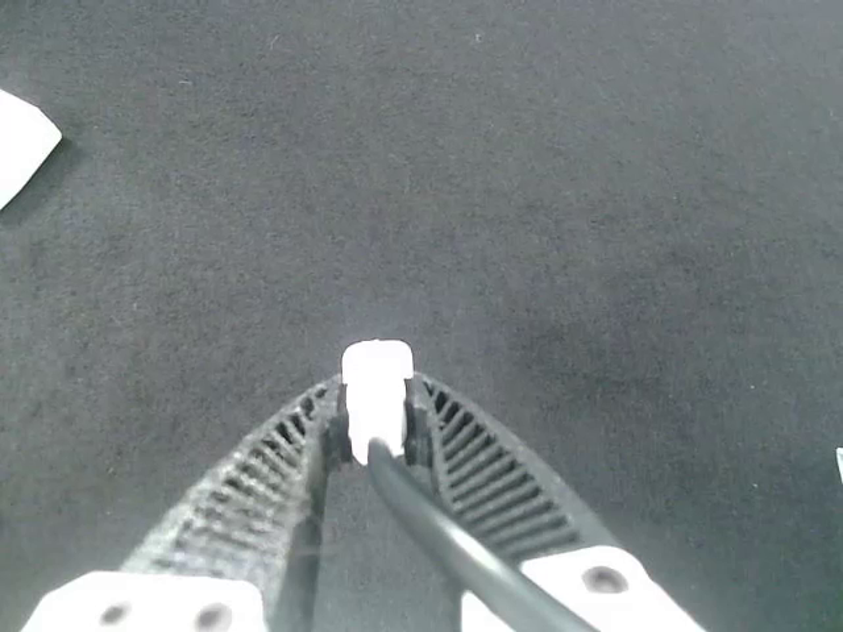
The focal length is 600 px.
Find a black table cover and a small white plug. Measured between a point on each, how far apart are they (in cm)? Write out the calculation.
Black table cover: pixel (553, 184), depth: about 27.0 cm
Small white plug: pixel (378, 375), depth: about 12.9 cm
Gap in the image plane: about 9.9 cm
Depth gap = 27.0 - 12.9 = 14.1 cm
Total distance = sqrt(gap in the image plane^2 + depth gap^2) = sqrt(9.9^2 + 14.1^2) = 17.2 cm
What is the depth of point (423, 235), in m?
0.259
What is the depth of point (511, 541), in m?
0.086
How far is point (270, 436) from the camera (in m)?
0.106
